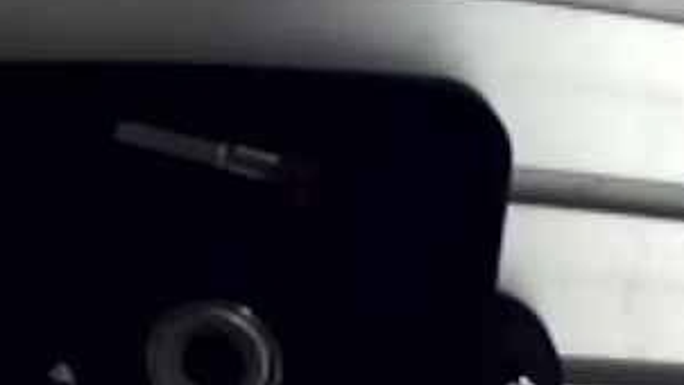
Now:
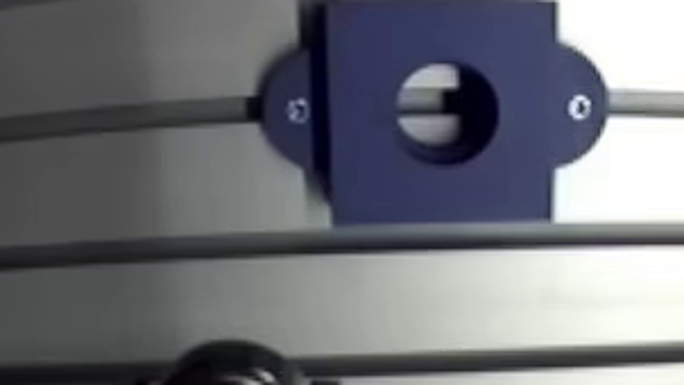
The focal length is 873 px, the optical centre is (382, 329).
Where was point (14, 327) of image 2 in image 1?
out of view
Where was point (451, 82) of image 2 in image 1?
out of view
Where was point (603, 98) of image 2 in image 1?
out of view
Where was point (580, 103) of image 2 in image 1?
out of view
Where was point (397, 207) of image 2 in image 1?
out of view
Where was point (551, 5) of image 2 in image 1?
out of view
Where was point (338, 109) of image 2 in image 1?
out of view
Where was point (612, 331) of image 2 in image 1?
out of view
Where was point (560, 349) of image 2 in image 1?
out of view
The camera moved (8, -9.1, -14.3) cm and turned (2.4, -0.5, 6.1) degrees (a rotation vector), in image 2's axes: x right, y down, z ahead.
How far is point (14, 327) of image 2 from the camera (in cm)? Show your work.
In image 1: out of view, so can't triangulate
Depth ≈ 32.3 cm
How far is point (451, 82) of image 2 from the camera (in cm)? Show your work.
In image 1: out of view, so can't triangulate
Depth ≈ 29.3 cm
